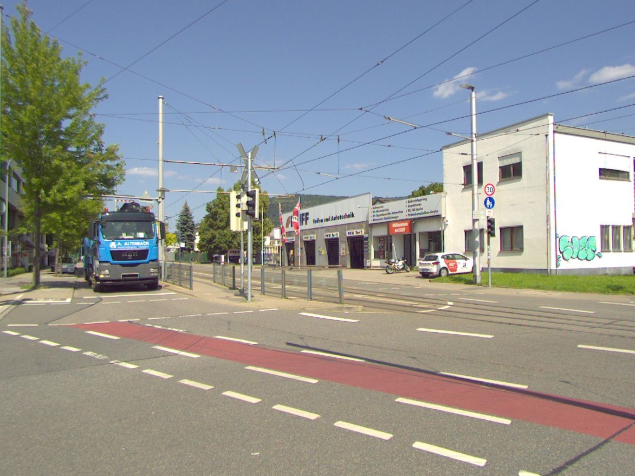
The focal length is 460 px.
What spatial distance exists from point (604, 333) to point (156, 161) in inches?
847

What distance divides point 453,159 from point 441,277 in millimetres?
10804

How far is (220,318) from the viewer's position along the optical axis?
31.1 feet

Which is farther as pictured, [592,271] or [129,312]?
[592,271]

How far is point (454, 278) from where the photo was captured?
25.0m

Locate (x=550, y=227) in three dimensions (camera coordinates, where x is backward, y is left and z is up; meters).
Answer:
(-27.08, -12.98, 0.56)

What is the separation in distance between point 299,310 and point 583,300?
9517 millimetres

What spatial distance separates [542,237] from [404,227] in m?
11.4

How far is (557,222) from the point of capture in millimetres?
27604

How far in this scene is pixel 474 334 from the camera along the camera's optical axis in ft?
27.5

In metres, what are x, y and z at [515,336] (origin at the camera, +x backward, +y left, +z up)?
(-8.13, -3.34, -1.62)

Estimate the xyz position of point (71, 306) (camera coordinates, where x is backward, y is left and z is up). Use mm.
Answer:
(-11364, 6435, -1717)

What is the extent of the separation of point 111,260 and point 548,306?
47.5 feet

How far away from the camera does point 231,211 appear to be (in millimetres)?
16845

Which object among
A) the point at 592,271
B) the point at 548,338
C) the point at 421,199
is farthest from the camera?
the point at 421,199

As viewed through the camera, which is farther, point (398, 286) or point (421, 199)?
point (421, 199)

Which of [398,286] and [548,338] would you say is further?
[398,286]

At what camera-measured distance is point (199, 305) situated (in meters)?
11.7

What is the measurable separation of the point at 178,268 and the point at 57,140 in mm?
6939

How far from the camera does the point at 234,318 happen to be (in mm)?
9391

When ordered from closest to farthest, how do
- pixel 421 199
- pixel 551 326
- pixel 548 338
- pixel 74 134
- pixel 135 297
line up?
1. pixel 548 338
2. pixel 551 326
3. pixel 135 297
4. pixel 74 134
5. pixel 421 199

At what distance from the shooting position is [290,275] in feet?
47.8

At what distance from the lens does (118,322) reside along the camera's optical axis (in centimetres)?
878
